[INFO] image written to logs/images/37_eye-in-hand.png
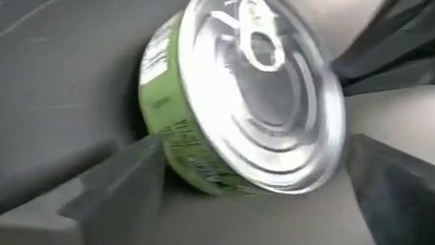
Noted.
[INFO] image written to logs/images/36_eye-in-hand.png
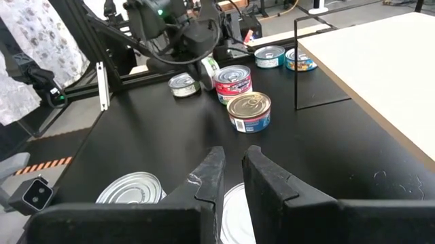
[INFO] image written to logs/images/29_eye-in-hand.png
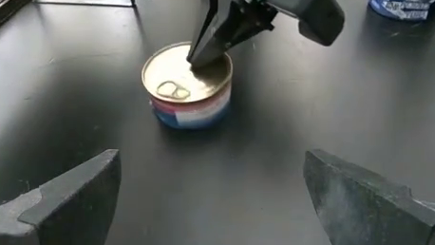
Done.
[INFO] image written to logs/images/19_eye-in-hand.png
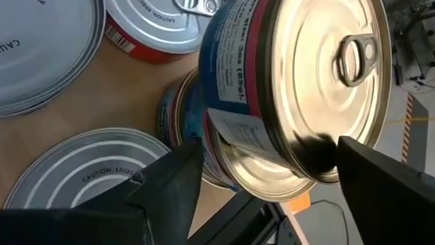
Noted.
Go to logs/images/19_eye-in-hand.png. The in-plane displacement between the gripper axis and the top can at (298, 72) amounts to 6 mm right and 32 mm up.
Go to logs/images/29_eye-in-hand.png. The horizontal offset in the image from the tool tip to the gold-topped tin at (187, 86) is 10 mm left.
